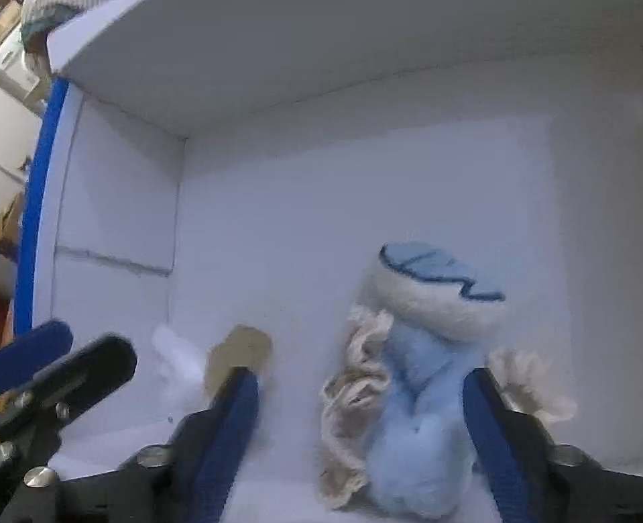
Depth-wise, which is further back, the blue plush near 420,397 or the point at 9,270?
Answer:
the point at 9,270
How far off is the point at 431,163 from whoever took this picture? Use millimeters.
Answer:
Somewhere near 205mm.
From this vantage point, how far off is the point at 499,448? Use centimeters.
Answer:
Maybe 8cm.
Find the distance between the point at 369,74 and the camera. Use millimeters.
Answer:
Maybe 225mm.
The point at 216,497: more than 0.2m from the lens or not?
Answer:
no
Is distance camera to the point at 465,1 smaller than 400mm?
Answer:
yes
